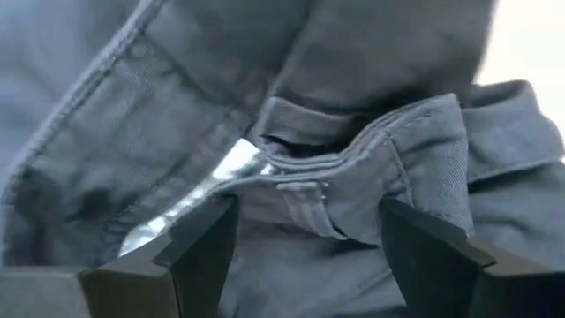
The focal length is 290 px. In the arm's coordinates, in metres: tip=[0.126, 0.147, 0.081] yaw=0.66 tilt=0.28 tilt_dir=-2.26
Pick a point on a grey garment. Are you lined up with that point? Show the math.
Grey garment: pixel (354, 177)
Where the gripper would land: (311, 211)
Error right in the image ~ 0.015 m
Error up in the image ~ 0.018 m
Image right, in the arm's axes = (cos(yaw), sin(yaw)) = (cos(0.66), sin(0.66)) = (0.790, 0.613)
Image up, in the arm's axes = (-sin(yaw), cos(yaw)) = (-0.613, 0.790)
Move = error right * image right + error up * image up = 0.015 * (0.790, 0.613) + 0.018 * (-0.613, 0.790) = (0.001, 0.023) m
New position = tip + move = (0.126, 0.147) + (0.001, 0.023) = (0.127, 0.170) m
Distance to move = sqrt(0.001**2 + 0.023**2) = 0.023 m
Lined up (within 0.02 m)? 0.023 >= 0.02, so no
